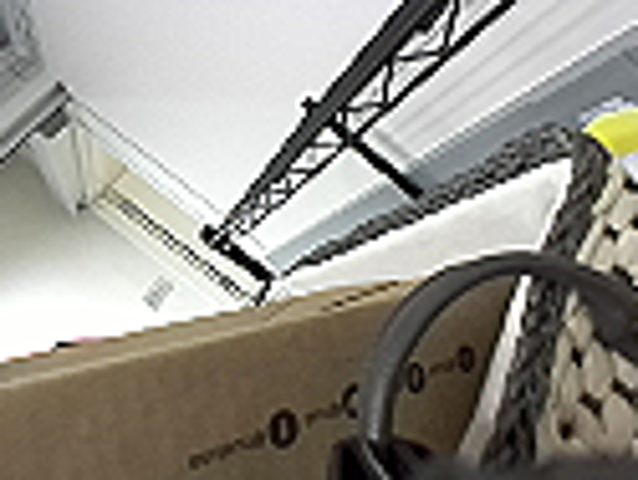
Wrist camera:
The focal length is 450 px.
Prompt: Quick check: how far is the spot at pixel 109,104 from the spot at pixel 252,125? Answer in centimetres. Roughly is fine. Don't use digits.
Response: sixty-two centimetres

Prompt: Can you estimate how far the spot at pixel 2,114 is from the spot at pixel 114,268? Answer in centimetres. Roughly is fine. Don't use digits.
Response: one hundred forty centimetres

Prompt: Range to the spot at pixel 119,22? Answer in centimetres. Roughly is fine. Don't use digits.
Response: one hundred two centimetres

Prompt: depth of the spot at pixel 145,84
Answer in centimetres. Roughly is fine. Don't use digits.
Response: one hundred eighteen centimetres

Prompt: Is the spot at pixel 436,109 out past 100 centimetres from the camera? Reply YES or NO.
Response: NO

Prompt: Compute the norm of the vector from the spot at pixel 145,84 to the spot at pixel 119,22. Answer in centimetres. Roughly is fine. Don't use digits.
Response: eighteen centimetres

